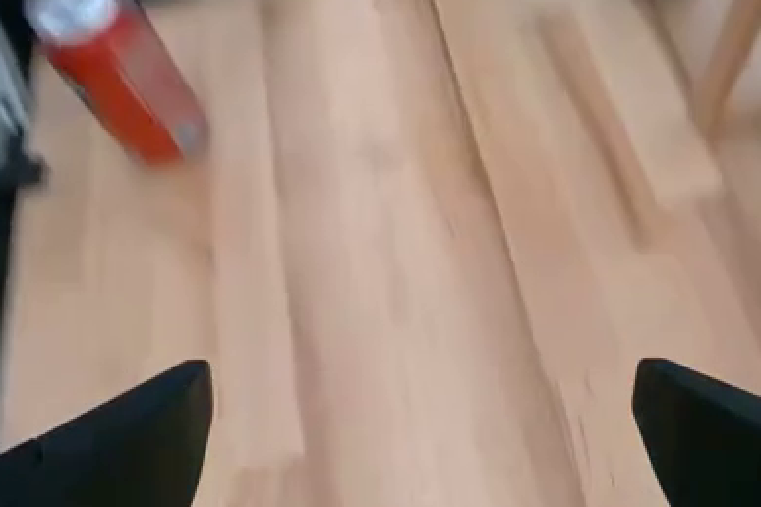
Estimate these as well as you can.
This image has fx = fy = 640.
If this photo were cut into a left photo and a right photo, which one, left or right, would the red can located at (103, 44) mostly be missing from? right
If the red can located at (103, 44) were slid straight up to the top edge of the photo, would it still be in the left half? yes
